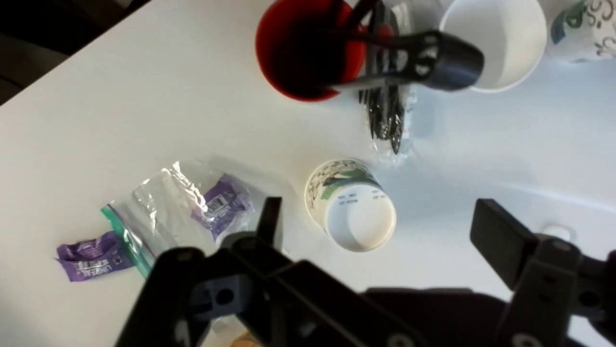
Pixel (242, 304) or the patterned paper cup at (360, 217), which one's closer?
That would be pixel (242, 304).
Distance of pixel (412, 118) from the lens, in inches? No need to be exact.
About 16 inches.
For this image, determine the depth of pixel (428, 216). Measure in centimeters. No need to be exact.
I'd estimate 42 centimeters.
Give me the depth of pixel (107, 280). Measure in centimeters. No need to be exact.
Estimated at 41 centimeters.
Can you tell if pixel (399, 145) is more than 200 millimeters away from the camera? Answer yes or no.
yes
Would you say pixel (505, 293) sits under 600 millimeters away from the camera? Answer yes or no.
yes
